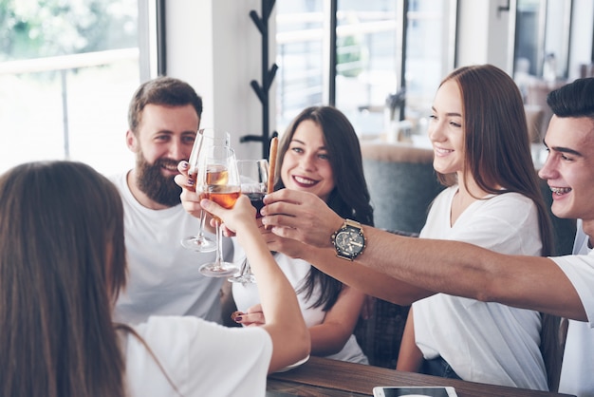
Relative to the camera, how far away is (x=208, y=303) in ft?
7.67

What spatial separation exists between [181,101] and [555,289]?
134 cm

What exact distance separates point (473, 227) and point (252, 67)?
6.16ft

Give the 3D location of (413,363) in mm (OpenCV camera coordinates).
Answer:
(353, 500, 2264)

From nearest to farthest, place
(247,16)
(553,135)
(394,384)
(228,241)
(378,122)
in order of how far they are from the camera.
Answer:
(394,384) < (553,135) < (228,241) < (247,16) < (378,122)

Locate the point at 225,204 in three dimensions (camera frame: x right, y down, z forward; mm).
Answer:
(-161, 14, 1678)

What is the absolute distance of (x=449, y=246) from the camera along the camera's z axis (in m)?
1.70

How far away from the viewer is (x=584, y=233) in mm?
1925

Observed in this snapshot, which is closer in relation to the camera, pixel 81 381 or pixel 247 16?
pixel 81 381

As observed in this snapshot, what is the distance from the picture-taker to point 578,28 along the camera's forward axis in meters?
9.76

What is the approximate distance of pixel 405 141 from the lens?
481 centimetres

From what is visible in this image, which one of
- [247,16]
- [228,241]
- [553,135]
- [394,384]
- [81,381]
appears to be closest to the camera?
[81,381]

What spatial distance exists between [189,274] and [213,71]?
1225 millimetres

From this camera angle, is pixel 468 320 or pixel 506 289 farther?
pixel 468 320

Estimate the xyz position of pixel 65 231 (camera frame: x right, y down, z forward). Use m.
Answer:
(-0.36, 0.05, 1.15)

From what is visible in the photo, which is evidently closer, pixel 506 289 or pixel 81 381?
pixel 81 381

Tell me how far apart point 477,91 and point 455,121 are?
10 cm

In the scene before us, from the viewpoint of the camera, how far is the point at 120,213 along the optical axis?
4.05ft

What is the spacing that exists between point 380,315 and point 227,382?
1.20 meters

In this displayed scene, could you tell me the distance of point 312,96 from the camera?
5.20 meters

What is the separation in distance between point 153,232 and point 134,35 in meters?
1.32

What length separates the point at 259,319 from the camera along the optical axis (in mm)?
1895

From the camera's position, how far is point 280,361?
1.35m
